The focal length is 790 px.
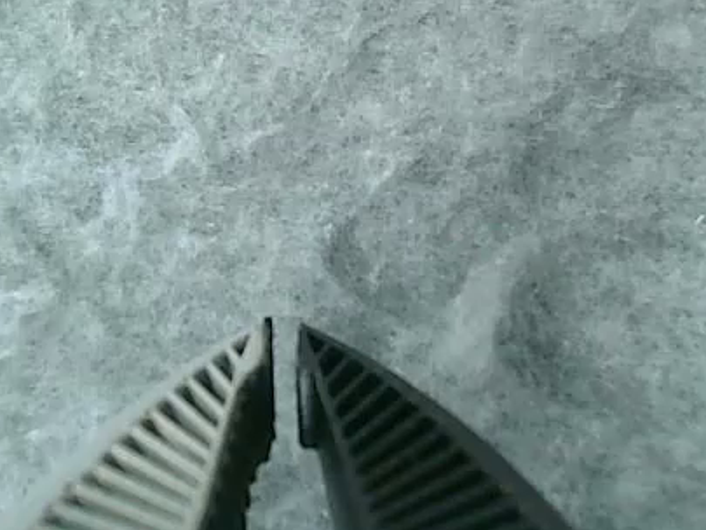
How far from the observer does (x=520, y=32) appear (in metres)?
0.17

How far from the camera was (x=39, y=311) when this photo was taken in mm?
158

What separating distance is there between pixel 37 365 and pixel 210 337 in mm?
34

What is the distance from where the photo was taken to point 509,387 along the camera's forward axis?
15.0 centimetres

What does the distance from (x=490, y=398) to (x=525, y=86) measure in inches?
2.69

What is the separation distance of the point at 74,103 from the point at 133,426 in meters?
0.09

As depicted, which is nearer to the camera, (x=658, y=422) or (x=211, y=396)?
(x=211, y=396)

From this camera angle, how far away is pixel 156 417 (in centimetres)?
10.7

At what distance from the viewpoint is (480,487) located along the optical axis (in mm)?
94

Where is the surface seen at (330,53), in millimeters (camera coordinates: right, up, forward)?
(-5, 47, 175)

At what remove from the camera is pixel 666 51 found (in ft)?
0.56

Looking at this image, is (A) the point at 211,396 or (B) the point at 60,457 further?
(B) the point at 60,457

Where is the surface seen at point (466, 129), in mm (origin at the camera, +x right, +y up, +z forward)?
(24, 29, 167)

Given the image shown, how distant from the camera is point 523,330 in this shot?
0.15m

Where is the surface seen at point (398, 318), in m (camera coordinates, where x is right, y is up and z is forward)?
(0.009, -0.010, 0.154)

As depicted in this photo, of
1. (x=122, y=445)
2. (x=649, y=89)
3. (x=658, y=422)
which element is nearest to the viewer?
(x=122, y=445)

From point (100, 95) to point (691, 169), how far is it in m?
0.13

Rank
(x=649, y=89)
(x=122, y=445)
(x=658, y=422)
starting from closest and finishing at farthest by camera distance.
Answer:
(x=122, y=445)
(x=658, y=422)
(x=649, y=89)

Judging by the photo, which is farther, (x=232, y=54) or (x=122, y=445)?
(x=232, y=54)

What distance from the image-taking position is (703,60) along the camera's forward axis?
6.70 inches

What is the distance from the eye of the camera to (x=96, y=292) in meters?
0.16

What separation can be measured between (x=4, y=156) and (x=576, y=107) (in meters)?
0.12

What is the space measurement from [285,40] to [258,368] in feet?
0.28
